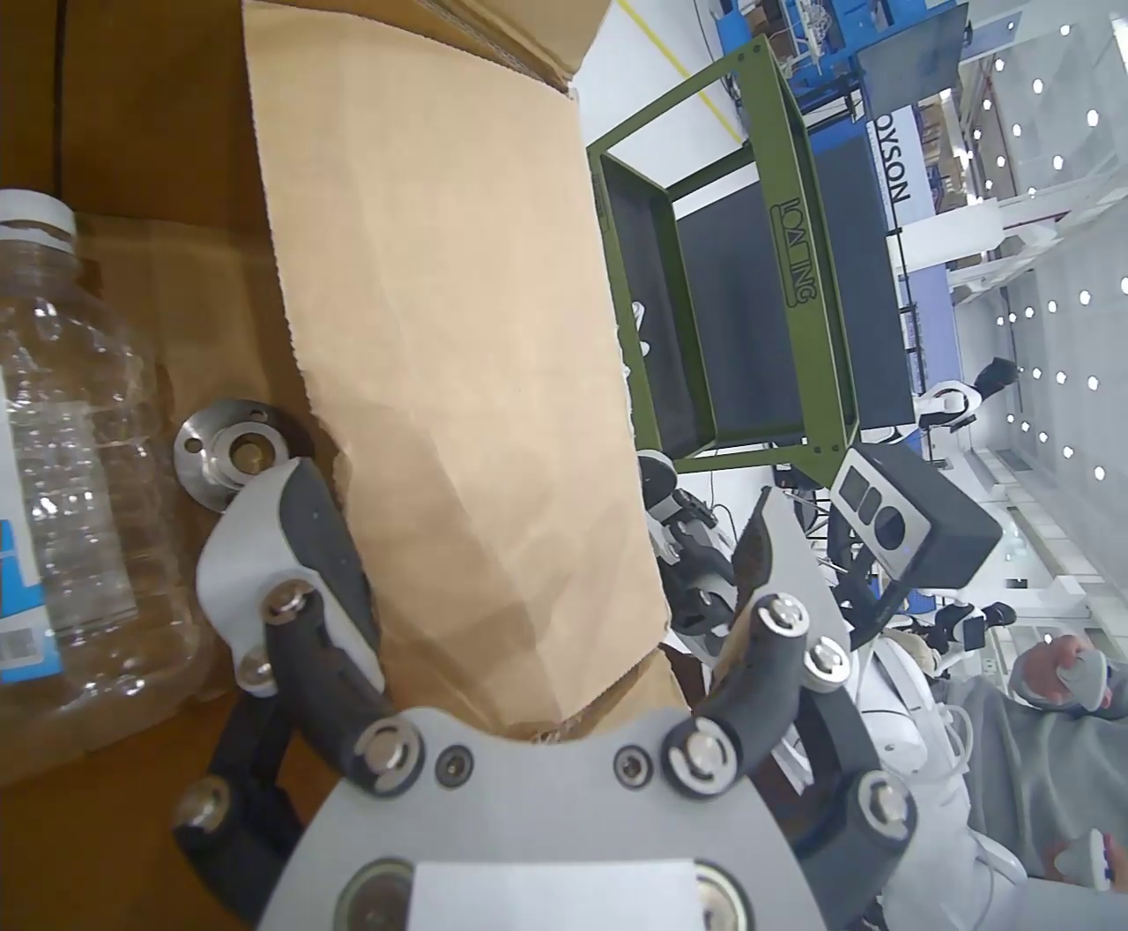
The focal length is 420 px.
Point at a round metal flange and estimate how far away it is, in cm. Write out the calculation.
Position in the image: (229, 441)
Edges: (180, 484), (275, 409)
Span in the image = √((275 - 180)² + (484 - 409)²) = 121 px
Real span ≈ 5.3 cm
Distance = focal length × real span / span in the image = 420 × 5.3 / 121 = 18.4 cm
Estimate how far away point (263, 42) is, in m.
0.097
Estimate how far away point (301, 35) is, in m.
0.103
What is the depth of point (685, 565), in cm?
19.1
